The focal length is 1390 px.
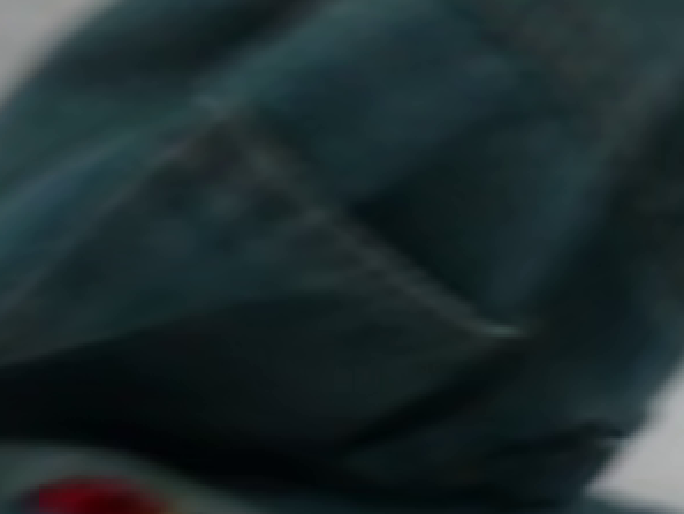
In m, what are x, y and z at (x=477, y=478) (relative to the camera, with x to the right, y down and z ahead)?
(0.032, 0.052, 0.329)

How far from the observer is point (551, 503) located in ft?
1.132

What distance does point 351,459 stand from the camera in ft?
1.053

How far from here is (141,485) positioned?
30.4 centimetres

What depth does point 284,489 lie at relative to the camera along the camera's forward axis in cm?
31.9

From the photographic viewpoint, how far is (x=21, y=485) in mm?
291

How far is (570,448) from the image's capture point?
12.93 inches

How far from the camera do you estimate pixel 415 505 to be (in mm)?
328

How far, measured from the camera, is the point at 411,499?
0.330m

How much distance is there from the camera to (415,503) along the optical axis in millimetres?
329
